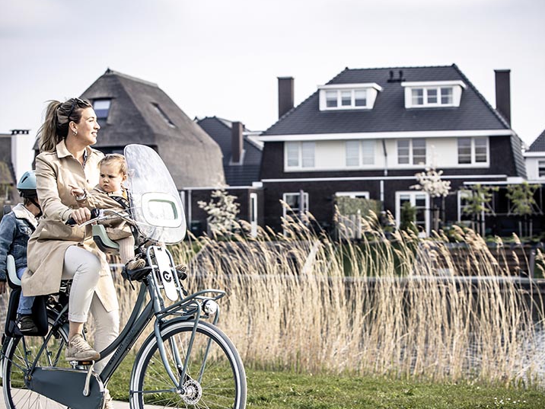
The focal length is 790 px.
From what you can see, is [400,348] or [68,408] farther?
[400,348]

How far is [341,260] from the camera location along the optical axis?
9009 millimetres

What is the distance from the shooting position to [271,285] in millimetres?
8665

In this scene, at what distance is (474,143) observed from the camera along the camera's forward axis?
3766 centimetres

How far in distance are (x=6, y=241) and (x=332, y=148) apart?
34.7m

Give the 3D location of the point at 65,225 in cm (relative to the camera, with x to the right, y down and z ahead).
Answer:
(-114, 12, 432)

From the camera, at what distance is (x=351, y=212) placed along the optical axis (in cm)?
3165

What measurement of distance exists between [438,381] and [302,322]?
146 centimetres

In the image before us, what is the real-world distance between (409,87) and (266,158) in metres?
8.05

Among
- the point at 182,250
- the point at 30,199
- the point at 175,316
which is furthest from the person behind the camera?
the point at 182,250

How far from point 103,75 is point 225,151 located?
12.3 meters

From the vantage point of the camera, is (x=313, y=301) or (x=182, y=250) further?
(x=182, y=250)

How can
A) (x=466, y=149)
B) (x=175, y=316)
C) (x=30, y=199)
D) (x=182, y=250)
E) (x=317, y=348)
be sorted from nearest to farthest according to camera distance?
(x=175, y=316) < (x=30, y=199) < (x=317, y=348) < (x=182, y=250) < (x=466, y=149)

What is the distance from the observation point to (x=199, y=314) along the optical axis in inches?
146

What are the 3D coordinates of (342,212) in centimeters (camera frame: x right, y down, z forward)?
(277, 33, 3108)

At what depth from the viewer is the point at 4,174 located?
128 ft

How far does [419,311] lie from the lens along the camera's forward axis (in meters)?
8.36

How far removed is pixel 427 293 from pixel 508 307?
86 cm

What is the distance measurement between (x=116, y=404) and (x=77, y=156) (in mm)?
1858

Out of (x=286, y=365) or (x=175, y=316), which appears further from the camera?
(x=286, y=365)

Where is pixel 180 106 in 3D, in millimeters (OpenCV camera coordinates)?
(-6005, -6427, 51635)

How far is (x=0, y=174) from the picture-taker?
5079 centimetres

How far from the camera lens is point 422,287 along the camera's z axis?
8.59m
